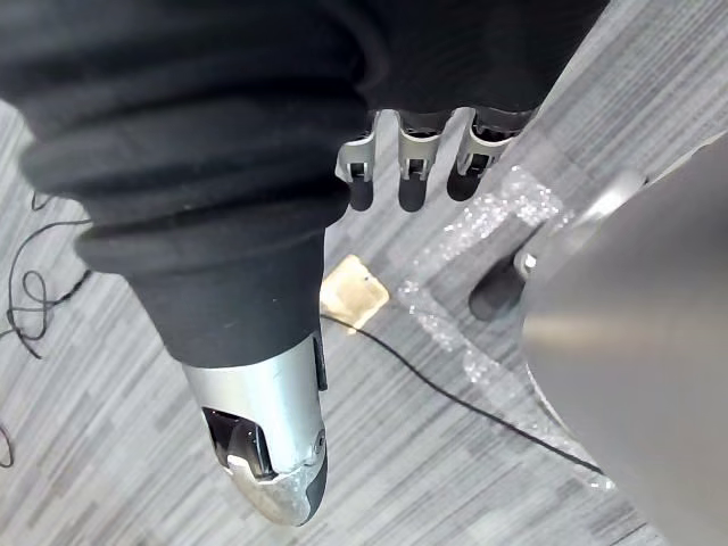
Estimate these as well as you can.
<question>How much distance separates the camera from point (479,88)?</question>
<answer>8.1 cm</answer>
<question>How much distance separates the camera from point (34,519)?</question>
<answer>100.8 cm</answer>
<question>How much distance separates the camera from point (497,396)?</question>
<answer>57.9 cm</answer>
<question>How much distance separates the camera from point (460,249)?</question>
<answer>58.8 cm</answer>
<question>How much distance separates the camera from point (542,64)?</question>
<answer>7.4 cm</answer>
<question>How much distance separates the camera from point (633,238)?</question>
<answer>12.0 cm</answer>
